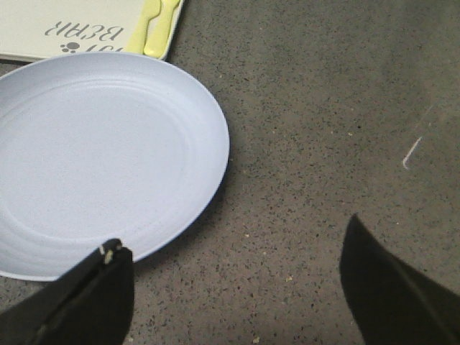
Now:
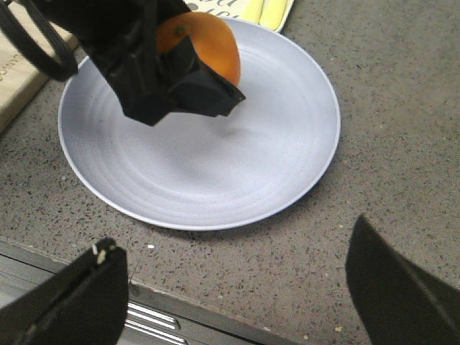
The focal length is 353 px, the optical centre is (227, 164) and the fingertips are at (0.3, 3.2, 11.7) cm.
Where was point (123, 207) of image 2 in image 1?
[8, 270]
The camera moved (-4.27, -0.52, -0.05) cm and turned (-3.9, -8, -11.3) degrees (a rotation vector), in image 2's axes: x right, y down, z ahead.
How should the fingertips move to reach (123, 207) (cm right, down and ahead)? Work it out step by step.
In image 1: (8, 270)
Lens distortion: small
Without the rotation = (8, 270) rotated by (3.9, 8, 11.3) degrees = (61, 201)
Parallax in x = 61 − 123 = -62 px
Pixels from centre = 61 − 227 = -166 px
Depth = (focal length × move right − pixels from centre × move ahead) ÷ parallax = (353 × (-4.27) − (-166) × (-0.05)) ÷ (-62) = (-1507.31 − 8.3) ÷ (-62) = -1515.61 ÷ (-62) = 24.4 cm
Right of the camera = (x − centre x) × depth ÷ focal length = (123 − 227) × 24.4 ÷ 353 = -7.2 cm
Down from the camera = (y − centre y) × depth ÷ focal length = (207 − 164) × 24.4 ÷ 353 = 3.0 cm
Offset = (right, down, depth) − fingertips = (-7.2, 3.0, 24.4) − (0.3, 3.2, 11.7) = (-7.5, -0.2, 12.7) cm
If I closed now, would that point be between the fingertips? no
